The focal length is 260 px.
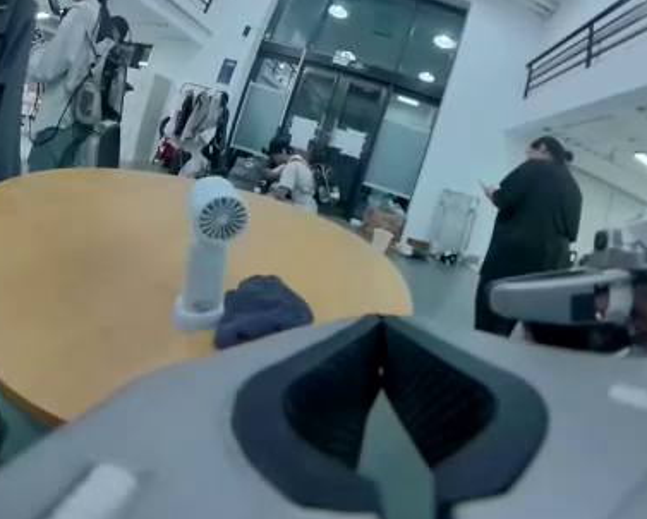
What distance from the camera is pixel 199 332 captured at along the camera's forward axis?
28.3cm

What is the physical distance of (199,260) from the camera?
26.6 centimetres

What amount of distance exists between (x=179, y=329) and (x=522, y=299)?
1.028 feet

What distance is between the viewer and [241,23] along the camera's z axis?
194.1cm

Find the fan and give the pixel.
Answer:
[210, 250]

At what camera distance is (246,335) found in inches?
10.89

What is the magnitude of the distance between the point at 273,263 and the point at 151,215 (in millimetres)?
244

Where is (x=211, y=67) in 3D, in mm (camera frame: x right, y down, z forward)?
(-1260, -1897, 2156)

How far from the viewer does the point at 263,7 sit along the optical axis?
184.7 cm

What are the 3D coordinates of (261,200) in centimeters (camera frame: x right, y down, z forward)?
(-18.6, -16.9, 75.3)

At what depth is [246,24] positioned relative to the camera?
194.3 cm

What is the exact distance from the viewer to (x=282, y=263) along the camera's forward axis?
46.4 centimetres

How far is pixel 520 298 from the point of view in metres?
0.141
